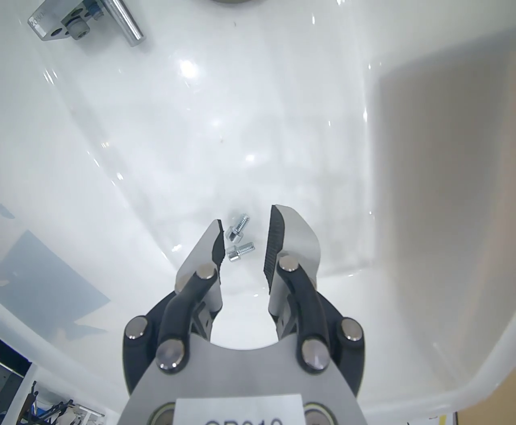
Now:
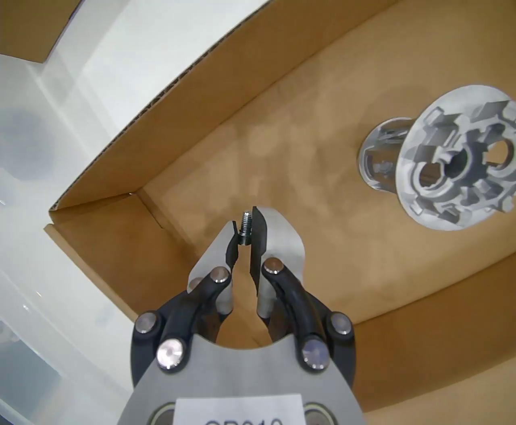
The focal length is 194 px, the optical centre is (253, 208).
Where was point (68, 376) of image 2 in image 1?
[117, 331]
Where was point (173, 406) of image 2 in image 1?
on the gripper
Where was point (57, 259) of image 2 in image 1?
[183, 173]
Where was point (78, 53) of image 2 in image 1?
out of view
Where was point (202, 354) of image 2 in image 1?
on the gripper
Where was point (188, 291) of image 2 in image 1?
on the gripper
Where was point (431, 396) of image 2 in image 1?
out of view
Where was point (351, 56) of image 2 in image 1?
out of view
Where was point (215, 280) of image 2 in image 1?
on the gripper
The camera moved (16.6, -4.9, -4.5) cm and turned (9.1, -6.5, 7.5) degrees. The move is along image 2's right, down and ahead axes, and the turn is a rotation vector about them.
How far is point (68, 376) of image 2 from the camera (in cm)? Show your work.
Match in image 1: (117, 331)
Lens distortion: too large to triangulate
Depth by eye ≈ 26.9 cm
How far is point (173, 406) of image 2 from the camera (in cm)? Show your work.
Match in image 1: it moves with the camera, so can't triangulate
Depth by eye ≈ 4.5 cm
